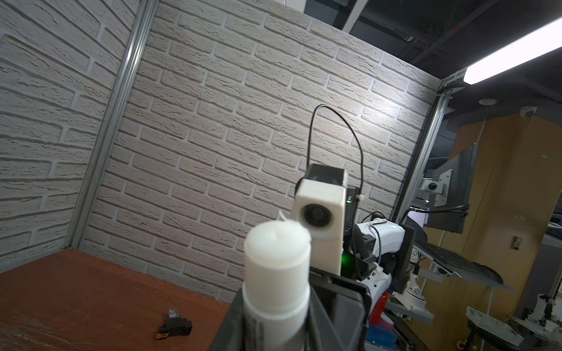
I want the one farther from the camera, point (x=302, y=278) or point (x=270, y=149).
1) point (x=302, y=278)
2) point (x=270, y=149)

2

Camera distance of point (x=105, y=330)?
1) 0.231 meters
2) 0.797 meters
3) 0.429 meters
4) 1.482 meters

3

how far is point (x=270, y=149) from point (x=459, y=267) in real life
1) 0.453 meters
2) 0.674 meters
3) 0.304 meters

2

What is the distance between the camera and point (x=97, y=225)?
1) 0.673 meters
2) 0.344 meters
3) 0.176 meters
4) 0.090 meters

1

